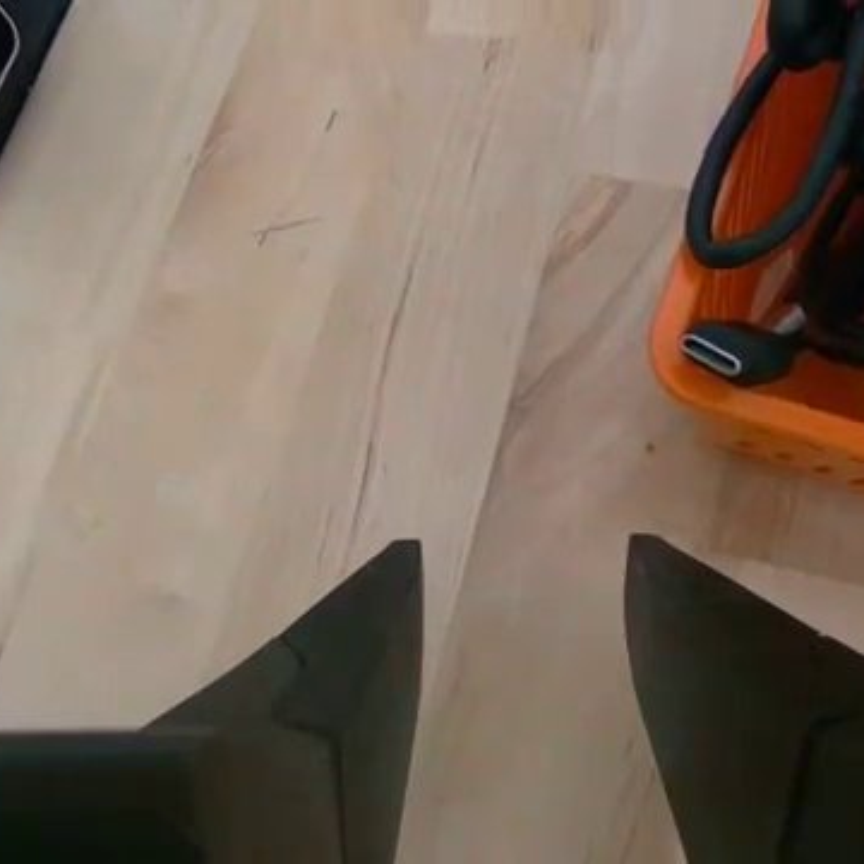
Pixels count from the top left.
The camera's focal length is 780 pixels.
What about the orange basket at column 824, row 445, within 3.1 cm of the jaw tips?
Nope.
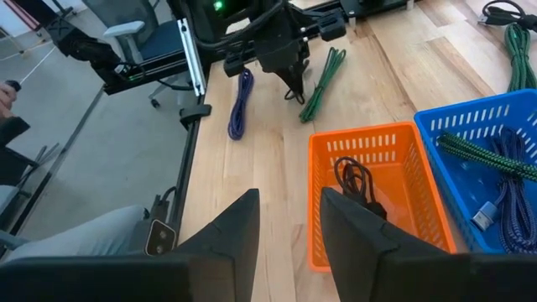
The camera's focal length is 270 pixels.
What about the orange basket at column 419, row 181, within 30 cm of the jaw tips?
Yep.
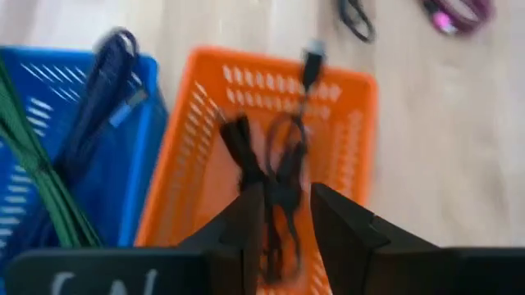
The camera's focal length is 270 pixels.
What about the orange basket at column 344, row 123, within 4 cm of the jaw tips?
Nope.
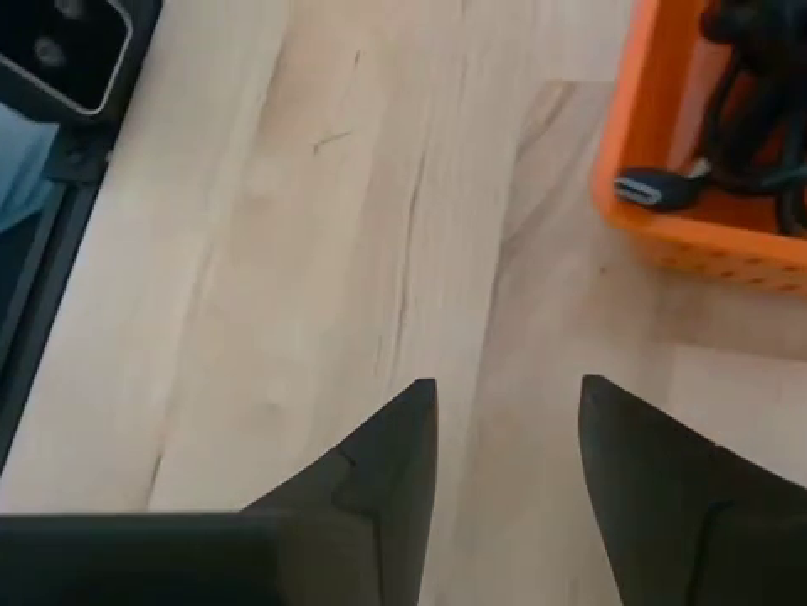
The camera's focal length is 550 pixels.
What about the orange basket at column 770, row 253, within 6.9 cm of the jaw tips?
Yep.
